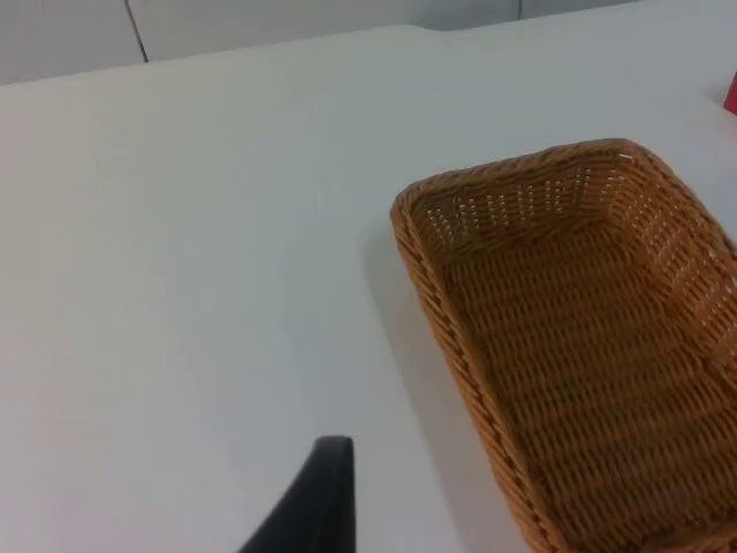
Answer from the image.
* **larger camera distance the spot at pixel <544, 115> or the spot at pixel <531, 416>:** spot at pixel <544, 115>
* **range the spot at pixel <321, 305> to the spot at pixel <191, 115> (inches):** 10.6
* **shallower of the spot at pixel <161, 43> and the spot at pixel <515, 304>:** spot at pixel <515, 304>
* **the spot at pixel <321, 305> camera distance (inches):** 19.9
* **the spot at pixel <191, 115> distance from viewpoint (inches):** 26.1
